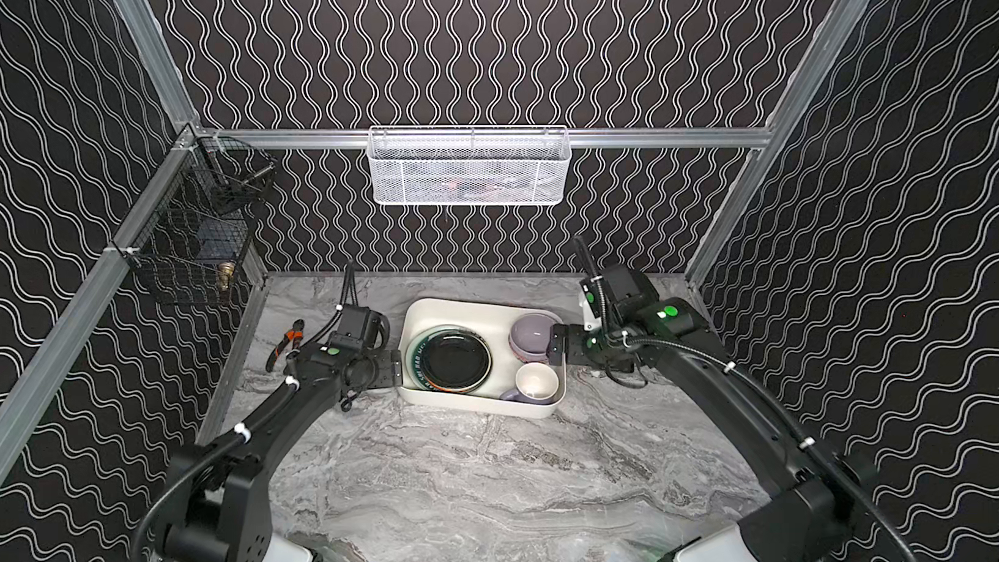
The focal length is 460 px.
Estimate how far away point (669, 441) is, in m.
0.94
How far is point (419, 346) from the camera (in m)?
1.04
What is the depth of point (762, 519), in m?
0.46
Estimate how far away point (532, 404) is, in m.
0.91
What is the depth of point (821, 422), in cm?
81.5
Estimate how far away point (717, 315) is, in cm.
118.0
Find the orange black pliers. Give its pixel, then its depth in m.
(298, 323), 1.112 m
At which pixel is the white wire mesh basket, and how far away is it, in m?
(525, 170), 0.963 m
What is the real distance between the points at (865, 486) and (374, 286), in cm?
101.2
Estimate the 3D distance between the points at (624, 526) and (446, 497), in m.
0.33
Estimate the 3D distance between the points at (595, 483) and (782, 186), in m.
0.72
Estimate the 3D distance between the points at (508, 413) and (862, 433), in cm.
59.2
